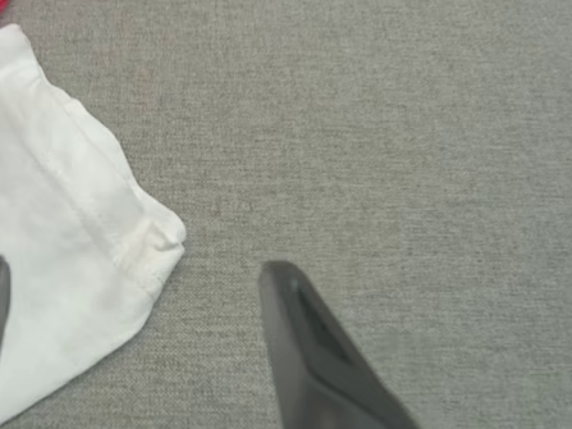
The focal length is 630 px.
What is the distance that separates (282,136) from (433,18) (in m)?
0.095

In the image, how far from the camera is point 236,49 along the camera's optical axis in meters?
0.245

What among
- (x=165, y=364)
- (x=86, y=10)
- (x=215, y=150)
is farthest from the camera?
(x=86, y=10)

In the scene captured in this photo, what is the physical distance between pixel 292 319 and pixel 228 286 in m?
0.098

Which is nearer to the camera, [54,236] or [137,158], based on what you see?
[54,236]

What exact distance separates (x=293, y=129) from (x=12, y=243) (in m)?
0.105

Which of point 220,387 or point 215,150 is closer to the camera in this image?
point 220,387

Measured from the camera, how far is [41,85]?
8.01 inches

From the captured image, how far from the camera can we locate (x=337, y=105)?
239 mm

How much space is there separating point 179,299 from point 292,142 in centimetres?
7.2

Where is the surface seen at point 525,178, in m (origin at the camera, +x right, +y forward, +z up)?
(0.078, 0.239, 0.012)

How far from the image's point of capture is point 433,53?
0.873ft

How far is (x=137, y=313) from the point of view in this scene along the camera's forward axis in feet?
0.576

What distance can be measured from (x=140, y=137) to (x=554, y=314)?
13.9cm

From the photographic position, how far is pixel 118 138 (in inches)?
8.24

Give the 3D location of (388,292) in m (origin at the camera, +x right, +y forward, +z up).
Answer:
(0.029, 0.204, -0.024)

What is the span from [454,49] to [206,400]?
17.3 cm

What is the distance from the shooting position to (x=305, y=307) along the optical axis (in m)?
0.096

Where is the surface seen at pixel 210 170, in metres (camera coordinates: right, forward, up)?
(-0.025, 0.211, 0.014)

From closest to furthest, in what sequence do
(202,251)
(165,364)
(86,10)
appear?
(165,364), (202,251), (86,10)

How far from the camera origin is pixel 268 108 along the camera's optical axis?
232mm

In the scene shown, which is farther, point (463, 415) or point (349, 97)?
point (349, 97)

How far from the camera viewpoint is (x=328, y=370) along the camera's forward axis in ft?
0.284
